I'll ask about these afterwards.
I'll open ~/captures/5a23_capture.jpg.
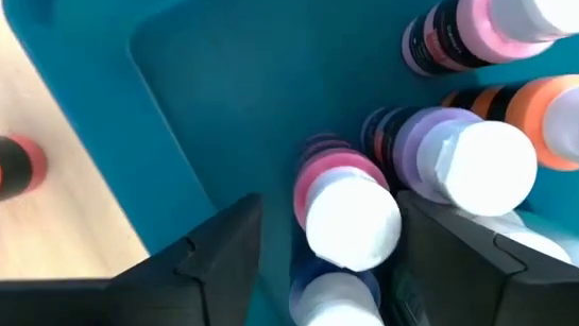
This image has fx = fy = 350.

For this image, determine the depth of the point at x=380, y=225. It's roughly 9.7 cm from the lens.
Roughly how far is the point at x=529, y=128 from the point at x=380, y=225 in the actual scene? I'd say 6.9 cm.
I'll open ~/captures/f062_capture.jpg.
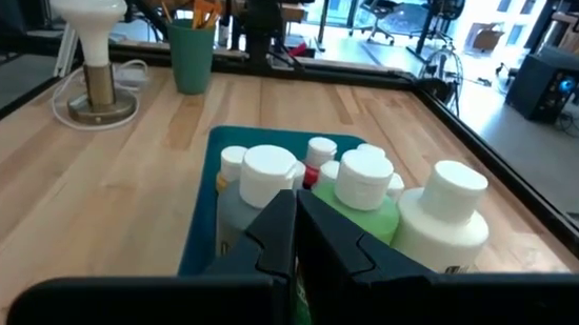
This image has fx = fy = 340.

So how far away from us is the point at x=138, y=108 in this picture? I'd estimate 54.8 cm.
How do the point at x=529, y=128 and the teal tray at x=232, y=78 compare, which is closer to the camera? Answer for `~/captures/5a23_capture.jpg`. The point at x=529, y=128 is nearer the lens.
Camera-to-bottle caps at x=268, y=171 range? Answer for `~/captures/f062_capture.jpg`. The bottle caps at x=268, y=171 sit about 16.2 cm away.
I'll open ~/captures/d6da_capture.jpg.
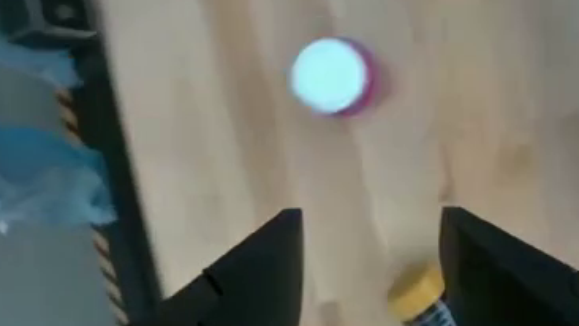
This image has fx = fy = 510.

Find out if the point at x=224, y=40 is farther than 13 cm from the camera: Yes
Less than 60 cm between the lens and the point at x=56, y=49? Yes
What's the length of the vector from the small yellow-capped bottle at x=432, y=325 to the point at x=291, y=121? I'd say 13.3 cm.
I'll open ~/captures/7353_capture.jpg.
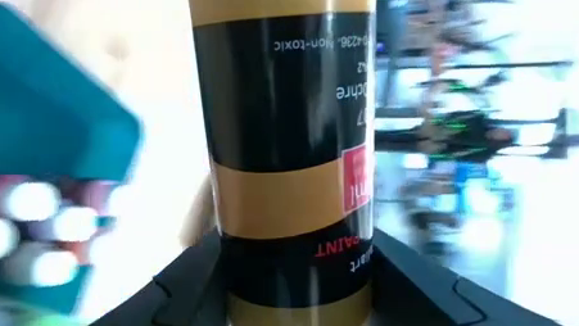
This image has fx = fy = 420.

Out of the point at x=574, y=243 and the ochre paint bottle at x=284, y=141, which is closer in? Should be the ochre paint bottle at x=284, y=141.
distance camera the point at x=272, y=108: It's roughly 7.1 cm from the lens.
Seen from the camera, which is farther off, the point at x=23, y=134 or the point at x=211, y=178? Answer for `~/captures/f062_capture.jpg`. My answer is the point at x=23, y=134.
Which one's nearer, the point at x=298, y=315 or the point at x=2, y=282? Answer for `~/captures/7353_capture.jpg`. Going with the point at x=298, y=315.
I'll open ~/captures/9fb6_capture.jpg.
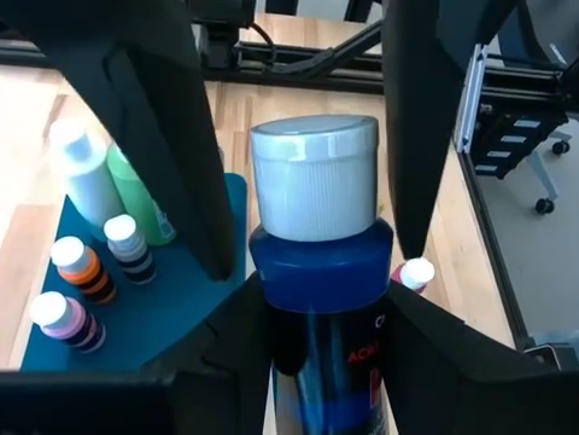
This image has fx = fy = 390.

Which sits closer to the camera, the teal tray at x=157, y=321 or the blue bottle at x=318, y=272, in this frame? The blue bottle is nearer the lens.
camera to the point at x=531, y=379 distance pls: I'd estimate 4.5 cm.
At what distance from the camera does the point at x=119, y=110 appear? Approximately 8.1 cm.
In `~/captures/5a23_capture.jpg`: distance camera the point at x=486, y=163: It's about 9.5 cm away.
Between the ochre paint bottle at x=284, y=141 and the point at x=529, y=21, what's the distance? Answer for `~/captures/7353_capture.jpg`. approx 423.1 cm
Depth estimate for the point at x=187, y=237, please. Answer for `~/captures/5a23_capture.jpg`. Its depth is about 7.5 cm.
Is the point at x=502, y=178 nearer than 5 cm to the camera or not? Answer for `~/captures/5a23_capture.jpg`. No
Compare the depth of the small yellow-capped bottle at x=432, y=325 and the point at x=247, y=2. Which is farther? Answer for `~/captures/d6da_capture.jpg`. The point at x=247, y=2.
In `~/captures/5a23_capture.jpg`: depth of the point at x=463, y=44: About 12.4 cm from the camera.
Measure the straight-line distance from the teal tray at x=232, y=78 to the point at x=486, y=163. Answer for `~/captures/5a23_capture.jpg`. Approximately 13.6 cm.
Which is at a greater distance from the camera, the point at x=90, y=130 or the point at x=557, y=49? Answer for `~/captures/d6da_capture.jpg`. The point at x=90, y=130 is the more distant one.
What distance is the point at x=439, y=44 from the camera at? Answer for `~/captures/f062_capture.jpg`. I'd estimate 464.2 cm.
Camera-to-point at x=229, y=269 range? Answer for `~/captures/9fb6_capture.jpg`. 9.8 cm or so.
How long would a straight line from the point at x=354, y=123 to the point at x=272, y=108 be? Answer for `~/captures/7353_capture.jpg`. Somewhere around 1.5 cm.
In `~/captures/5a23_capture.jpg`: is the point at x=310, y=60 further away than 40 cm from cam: No
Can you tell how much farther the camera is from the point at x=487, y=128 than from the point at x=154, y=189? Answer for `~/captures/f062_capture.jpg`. Approximately 256.0 cm.
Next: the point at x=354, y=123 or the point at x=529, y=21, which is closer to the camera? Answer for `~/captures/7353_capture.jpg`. The point at x=354, y=123 sits closer.
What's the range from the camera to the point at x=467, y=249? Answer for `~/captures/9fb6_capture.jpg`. 51.6 cm or so.
